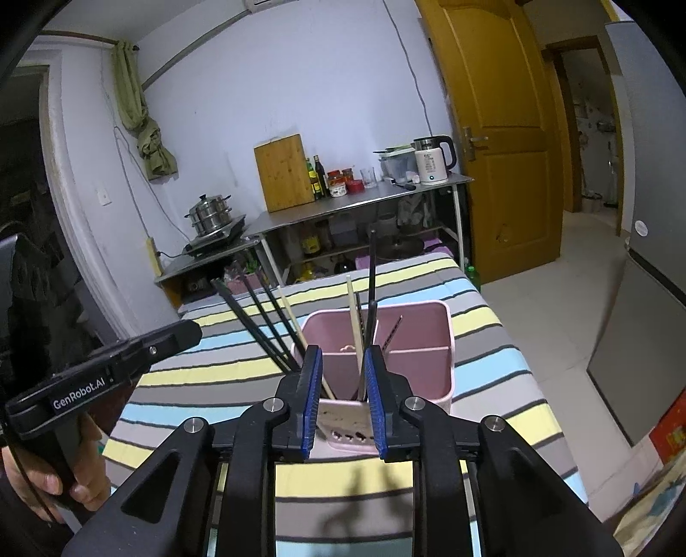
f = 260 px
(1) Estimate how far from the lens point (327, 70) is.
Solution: 1.209 m
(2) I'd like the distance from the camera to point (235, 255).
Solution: 1.355 m
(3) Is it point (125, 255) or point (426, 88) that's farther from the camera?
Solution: Point (426, 88)
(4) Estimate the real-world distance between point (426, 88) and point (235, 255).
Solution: 1.571 m
